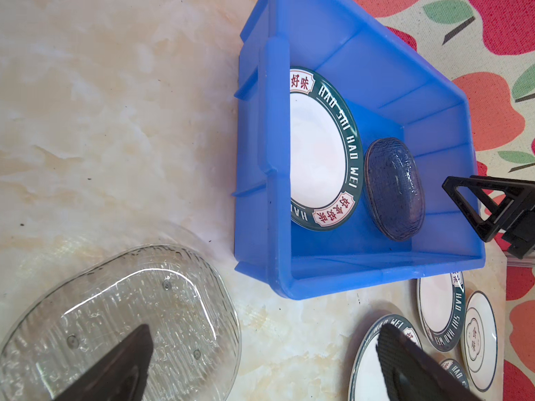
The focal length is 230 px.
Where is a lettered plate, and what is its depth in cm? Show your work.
Pixel: (325, 143)
Endpoints: (326, 80), (327, 230)
Apparent size = sqrt((327 - 326)^2 + (230 - 80)^2) = 150 px
Actual size: about 17.9 cm
Depth = focal length * actual size / apparent size = 230 * 17.9 / 150 = 27.4 cm
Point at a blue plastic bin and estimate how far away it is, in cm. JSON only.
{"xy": [323, 35], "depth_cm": 25.2}
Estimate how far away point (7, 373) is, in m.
0.144
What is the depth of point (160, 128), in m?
0.208
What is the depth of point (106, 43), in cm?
19.2
